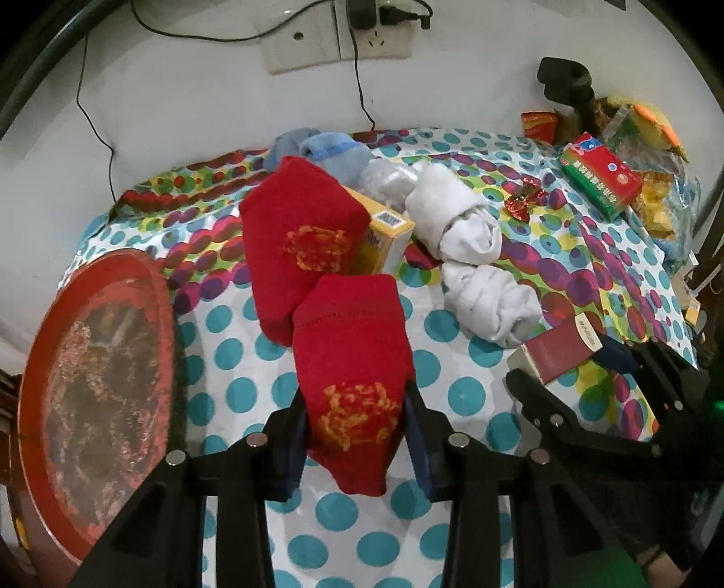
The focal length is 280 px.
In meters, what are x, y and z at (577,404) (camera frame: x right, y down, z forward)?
(0.150, 0.063, 0.137)

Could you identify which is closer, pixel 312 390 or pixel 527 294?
pixel 312 390

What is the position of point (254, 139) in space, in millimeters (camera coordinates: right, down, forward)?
(-136, -228, 298)

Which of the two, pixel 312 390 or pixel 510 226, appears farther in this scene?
pixel 510 226

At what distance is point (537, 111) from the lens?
0.28 m

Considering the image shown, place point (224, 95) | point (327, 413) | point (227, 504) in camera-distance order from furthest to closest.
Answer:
point (224, 95) > point (327, 413) > point (227, 504)

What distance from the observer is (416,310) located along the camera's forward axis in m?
0.19

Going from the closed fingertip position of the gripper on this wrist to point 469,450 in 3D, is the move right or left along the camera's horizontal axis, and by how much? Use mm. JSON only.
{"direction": "right", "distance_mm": 33}

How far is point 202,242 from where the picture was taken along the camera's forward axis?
0.25 meters

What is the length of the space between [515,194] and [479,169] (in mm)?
71

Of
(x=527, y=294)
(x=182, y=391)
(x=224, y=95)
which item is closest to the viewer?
(x=527, y=294)

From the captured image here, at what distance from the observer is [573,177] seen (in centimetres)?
24.2

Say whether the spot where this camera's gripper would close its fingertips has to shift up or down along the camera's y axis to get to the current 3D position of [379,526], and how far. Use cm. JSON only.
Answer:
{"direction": "down", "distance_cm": 8.5}

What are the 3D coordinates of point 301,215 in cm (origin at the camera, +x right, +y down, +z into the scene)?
(-2.5, -4.3, 11.7)

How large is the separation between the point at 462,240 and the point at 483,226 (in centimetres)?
2.0

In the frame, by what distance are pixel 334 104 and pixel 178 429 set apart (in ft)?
1.23

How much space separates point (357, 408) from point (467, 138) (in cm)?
37.4

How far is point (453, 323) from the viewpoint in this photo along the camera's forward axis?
17.9cm

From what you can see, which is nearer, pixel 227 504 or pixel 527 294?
pixel 227 504

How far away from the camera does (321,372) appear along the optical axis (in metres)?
0.11

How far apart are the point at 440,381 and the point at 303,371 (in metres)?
0.09

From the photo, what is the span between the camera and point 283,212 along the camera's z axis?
11.7 centimetres

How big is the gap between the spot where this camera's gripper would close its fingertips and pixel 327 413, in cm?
3.4

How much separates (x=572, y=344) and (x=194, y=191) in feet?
1.41

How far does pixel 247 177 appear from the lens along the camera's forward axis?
0.30m

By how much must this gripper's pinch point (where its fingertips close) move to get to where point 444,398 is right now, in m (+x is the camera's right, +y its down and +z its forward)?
(0.053, 0.017, 0.025)

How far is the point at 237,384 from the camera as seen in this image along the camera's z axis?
0.561 ft
